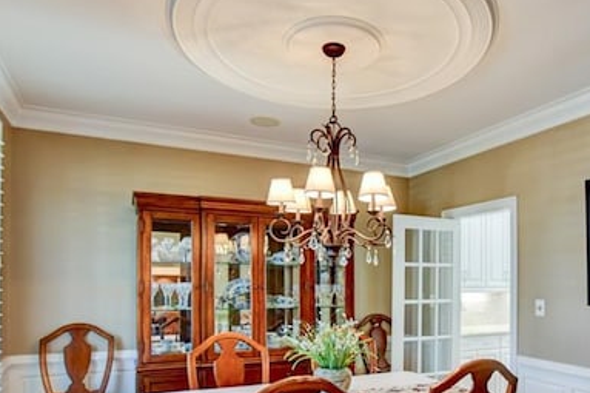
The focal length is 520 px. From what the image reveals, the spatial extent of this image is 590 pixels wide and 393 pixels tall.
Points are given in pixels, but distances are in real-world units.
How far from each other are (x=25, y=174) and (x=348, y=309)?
108 inches

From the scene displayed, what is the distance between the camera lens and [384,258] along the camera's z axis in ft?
16.7

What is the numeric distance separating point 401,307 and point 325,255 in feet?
5.82

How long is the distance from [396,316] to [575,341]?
1505 millimetres

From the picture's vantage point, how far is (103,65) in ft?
10.5

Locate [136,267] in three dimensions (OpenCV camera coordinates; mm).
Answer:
(-1236, 574, 4226)

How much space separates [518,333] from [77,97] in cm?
356

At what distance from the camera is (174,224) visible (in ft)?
13.3

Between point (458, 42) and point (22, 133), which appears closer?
point (458, 42)

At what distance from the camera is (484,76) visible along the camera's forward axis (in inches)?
119

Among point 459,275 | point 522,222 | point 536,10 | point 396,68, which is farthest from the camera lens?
point 459,275

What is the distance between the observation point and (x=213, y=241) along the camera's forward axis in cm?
406

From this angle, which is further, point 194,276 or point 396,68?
point 194,276

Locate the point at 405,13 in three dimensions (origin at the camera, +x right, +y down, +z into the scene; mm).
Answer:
(499, -805, 2323)

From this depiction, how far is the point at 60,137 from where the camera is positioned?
13.9 ft

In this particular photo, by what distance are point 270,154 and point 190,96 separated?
129 centimetres

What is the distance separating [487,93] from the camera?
3.29 meters

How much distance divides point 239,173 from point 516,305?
259cm

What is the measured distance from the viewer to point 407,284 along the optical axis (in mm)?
4451

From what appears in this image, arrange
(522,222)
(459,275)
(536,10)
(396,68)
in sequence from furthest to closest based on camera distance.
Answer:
(459,275)
(522,222)
(396,68)
(536,10)

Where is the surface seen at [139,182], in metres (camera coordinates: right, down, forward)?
(-1.23, -0.10, 4.38)

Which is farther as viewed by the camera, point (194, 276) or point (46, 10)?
point (194, 276)

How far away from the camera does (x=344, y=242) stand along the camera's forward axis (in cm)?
269
